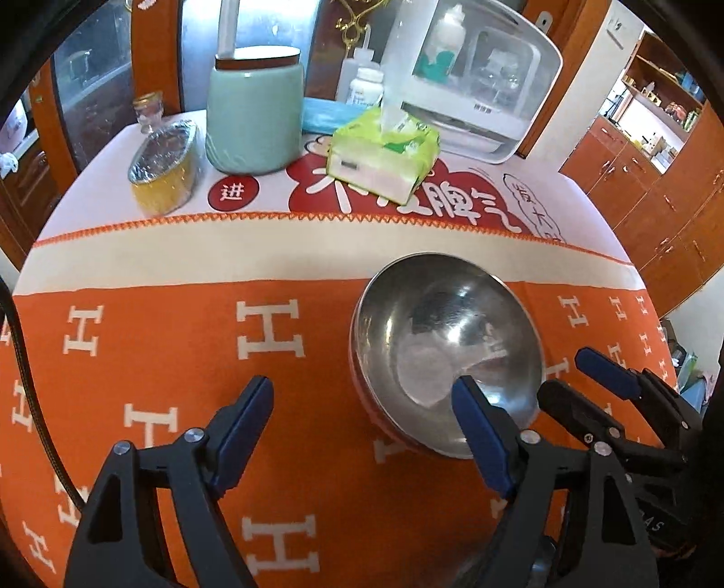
Depth-wise, how much farther is the surface at (148,168) than the surface at (472,395)? I need it in millimetres. Reply in plain English. How much farther the surface at (148,168) is than the surface at (472,395) from the camera: 88 millimetres.
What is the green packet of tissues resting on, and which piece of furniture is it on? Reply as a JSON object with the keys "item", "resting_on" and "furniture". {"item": "green tissue packet", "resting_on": "tablecloth", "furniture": "table"}
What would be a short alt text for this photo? Robot grippers at a metal bowl on an orange tablecloth
From where the camera stands, is the steel bowl at pixel (446,358) or the surface at (469,455) closer? Reply in plain English. Between the steel bowl at pixel (446,358) and the surface at (469,455), the one closer to the camera is the surface at (469,455).
Which lies at a shorter distance from the camera: the surface at (276,353) or the surface at (540,402)? Reply in plain English. Of the surface at (276,353) and the surface at (540,402), the one in front from the camera's view is the surface at (540,402).
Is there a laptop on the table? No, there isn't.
